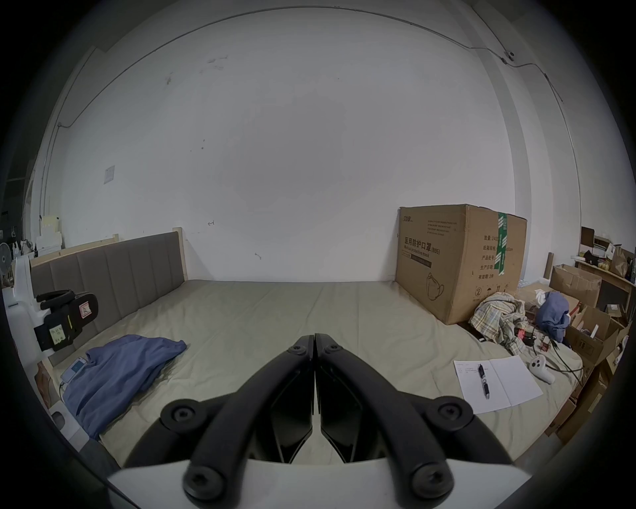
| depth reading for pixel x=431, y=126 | 64 cm |
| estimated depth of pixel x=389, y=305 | 62 cm |
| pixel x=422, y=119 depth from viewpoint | 64 cm |
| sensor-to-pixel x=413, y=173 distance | 71 cm |
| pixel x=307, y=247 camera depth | 83 cm |
